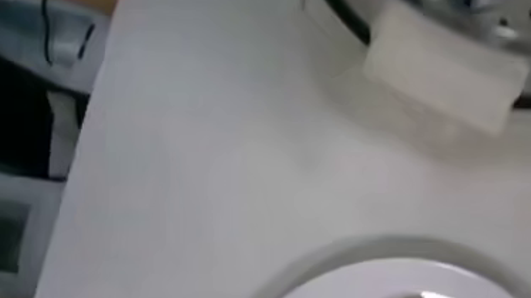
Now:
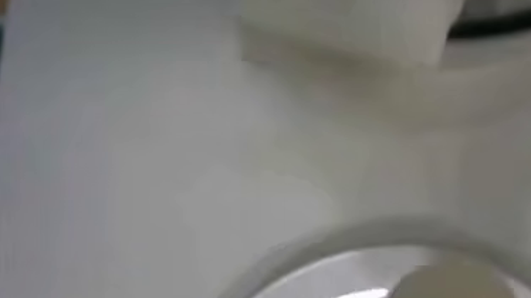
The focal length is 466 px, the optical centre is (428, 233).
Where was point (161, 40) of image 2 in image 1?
[238, 61]
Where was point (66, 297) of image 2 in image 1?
[130, 269]
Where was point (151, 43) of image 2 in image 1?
[230, 62]
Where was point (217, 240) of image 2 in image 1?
[267, 237]
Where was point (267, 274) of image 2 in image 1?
[306, 271]
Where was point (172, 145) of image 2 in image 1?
[237, 151]
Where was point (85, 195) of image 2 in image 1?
[158, 183]
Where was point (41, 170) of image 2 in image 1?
[123, 158]
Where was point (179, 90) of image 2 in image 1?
[249, 105]
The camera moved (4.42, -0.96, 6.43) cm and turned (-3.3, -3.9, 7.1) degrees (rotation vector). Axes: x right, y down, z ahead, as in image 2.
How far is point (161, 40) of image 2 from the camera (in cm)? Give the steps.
Match in image 1: (238, 61)
Lens distortion: small
Without the rotation = (238, 61) rotated by (3.3, 3.9, -7.1) degrees = (249, 58)
Parallax in x = 249 - 161 = 88 px
Pixels from centre = 249 - 428 = -179 px
Depth = (focal length × move right - pixels from centre × move ahead) / parallax = (466 × 4.42 - (-179) × 6.43) / 88 = (2059.72 - (-1150.97)) / 88 = 3210.69 / 88 = 36.5 cm
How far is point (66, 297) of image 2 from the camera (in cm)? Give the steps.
Match in image 1: (130, 269)
Lens distortion: small
Without the rotation = (130, 269) rotated by (3.3, 3.9, -7.1) degrees = (179, 274)
Parallax in x = 179 - 66 = 113 px
Pixels from centre = 179 - 428 = -249 px
Depth = (focal length × move right - pixels from centre × move ahead) / parallax = (466 × 4.42 - (-249) × 6.43) / 113 = (2059.72 - (-1601.07)) / 113 = 3660.79 / 113 = 32.4 cm
